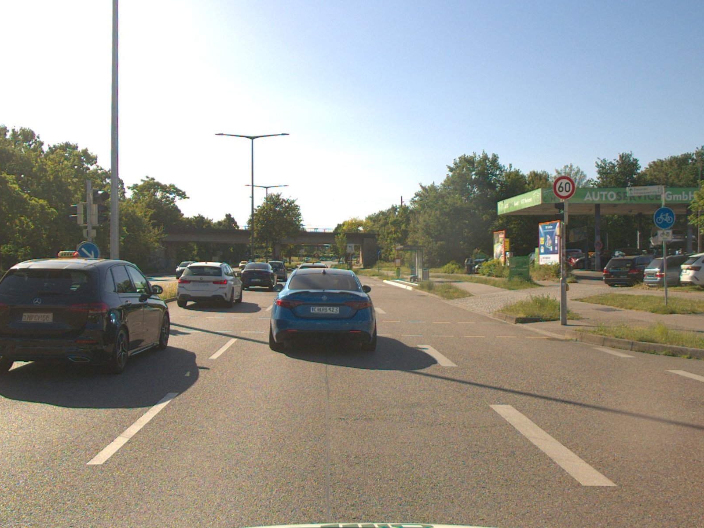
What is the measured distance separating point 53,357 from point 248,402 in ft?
7.86

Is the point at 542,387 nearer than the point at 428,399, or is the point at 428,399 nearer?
the point at 428,399

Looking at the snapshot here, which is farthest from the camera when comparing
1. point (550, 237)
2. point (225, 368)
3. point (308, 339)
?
point (550, 237)

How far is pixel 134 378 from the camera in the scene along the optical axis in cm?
936

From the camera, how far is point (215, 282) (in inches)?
882

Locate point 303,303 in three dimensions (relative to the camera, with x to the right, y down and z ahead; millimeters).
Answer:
(-779, 603, 11389)

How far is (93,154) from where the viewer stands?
77.4 meters

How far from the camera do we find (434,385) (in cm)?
919

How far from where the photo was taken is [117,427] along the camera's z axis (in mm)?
6644

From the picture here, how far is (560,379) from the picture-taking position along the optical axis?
9839mm

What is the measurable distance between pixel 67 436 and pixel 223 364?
15.1ft

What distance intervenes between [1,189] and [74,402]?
52.6 m

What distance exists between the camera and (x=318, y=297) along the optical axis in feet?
37.3

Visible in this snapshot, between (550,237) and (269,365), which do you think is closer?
(269,365)

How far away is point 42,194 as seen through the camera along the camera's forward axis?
68.3 m

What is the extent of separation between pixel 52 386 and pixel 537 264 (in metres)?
43.8

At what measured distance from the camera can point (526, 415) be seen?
747cm

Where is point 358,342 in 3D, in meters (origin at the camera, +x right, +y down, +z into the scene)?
(0.11, 1.22, 11.58)

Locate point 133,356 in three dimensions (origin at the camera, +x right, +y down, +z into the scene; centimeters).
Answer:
(-313, 126, 1010)

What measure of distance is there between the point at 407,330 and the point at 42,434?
11614mm

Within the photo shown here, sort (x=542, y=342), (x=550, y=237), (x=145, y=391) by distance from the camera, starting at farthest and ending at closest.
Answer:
(x=550, y=237) > (x=542, y=342) > (x=145, y=391)

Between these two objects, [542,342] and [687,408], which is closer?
[687,408]

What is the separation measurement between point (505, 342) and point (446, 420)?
7.70m
